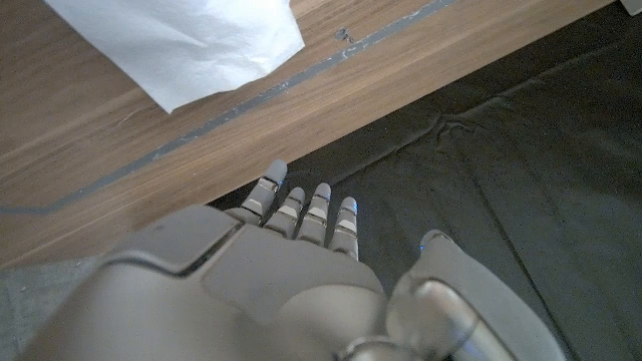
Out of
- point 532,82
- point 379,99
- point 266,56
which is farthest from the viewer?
point 532,82

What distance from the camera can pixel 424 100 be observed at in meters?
0.501

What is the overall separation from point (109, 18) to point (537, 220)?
0.655 m

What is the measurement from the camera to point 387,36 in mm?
265

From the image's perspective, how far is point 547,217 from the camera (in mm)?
445

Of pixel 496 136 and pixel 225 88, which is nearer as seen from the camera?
pixel 225 88

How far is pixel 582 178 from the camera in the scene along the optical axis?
0.443 metres

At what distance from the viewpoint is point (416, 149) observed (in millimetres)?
490

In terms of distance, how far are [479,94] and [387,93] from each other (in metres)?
0.242

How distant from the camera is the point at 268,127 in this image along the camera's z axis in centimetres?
33.1

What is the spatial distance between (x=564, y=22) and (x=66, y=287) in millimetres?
1144

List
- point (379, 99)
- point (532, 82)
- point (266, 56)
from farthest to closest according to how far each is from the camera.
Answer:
point (532, 82), point (379, 99), point (266, 56)

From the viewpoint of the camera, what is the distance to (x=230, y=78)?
8.23 inches

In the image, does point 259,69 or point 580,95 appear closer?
point 259,69

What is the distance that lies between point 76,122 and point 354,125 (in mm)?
407

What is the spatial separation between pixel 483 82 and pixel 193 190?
2.099 ft

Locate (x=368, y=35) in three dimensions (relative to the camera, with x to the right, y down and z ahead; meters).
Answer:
(0.048, -0.157, 0.248)

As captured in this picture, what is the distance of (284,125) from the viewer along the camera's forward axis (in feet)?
1.137

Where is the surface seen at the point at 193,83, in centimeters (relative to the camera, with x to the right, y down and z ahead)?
(-11.8, -8.6, 19.9)

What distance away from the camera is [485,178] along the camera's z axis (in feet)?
1.529

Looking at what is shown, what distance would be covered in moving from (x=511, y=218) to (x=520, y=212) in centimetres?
2.1

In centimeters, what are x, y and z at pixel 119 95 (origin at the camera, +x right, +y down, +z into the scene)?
(-16.8, -7.0, 18.2)

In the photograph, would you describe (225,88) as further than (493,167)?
No
